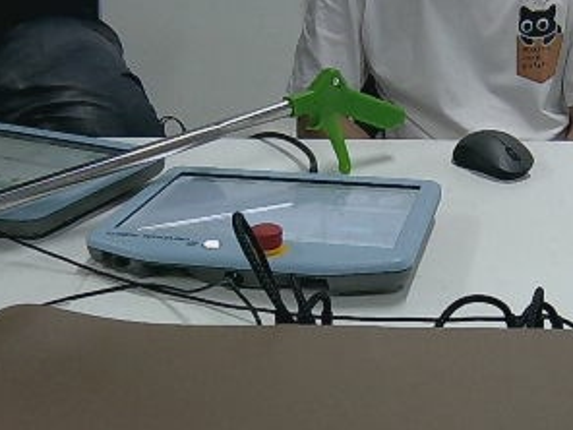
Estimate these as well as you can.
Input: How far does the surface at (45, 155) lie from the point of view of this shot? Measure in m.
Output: 1.045 meters
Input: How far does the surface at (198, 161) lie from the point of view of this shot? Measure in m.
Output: 1.097 meters
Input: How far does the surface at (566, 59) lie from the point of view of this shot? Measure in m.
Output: 1.395 meters
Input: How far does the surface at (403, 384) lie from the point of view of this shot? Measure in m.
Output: 0.445 meters
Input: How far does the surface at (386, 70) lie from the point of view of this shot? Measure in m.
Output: 1.428 meters
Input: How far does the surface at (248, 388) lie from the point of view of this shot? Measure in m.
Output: 0.446 meters
